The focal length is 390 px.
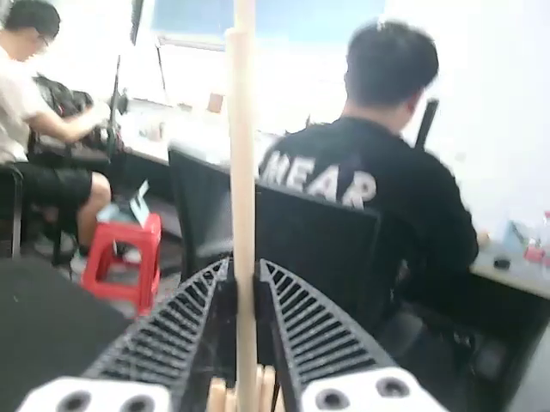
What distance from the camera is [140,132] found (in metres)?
2.48

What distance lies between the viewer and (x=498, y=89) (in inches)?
69.74

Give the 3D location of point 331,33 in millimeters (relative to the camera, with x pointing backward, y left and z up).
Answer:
(-2118, -331, 910)

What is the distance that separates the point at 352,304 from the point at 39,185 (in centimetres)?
148.0

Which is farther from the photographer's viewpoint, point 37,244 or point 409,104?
point 37,244

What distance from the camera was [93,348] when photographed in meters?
0.43

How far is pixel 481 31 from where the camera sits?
1.76 metres

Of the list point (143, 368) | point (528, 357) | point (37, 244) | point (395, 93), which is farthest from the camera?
point (37, 244)

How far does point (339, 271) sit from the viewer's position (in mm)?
663

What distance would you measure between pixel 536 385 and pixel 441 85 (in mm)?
1330

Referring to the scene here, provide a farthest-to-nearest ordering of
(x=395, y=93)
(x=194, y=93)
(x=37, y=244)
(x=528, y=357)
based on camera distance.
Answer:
(x=194, y=93) > (x=37, y=244) > (x=528, y=357) > (x=395, y=93)

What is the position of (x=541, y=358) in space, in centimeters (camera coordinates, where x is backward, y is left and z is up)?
(-146.6, -102.7, -59.5)

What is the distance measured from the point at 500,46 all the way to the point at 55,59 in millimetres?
2327

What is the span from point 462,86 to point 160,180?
1.61m

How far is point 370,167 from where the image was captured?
742 millimetres

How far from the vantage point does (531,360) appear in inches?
58.19

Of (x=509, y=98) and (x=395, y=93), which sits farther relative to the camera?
(x=509, y=98)

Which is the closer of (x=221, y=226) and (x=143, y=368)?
(x=143, y=368)

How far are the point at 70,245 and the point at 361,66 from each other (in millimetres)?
1658

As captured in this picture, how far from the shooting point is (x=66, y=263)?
1884 millimetres

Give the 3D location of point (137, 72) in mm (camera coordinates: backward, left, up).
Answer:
(-2632, 893, 865)

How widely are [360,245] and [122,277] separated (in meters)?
1.50

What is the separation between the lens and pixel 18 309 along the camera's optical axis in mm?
462
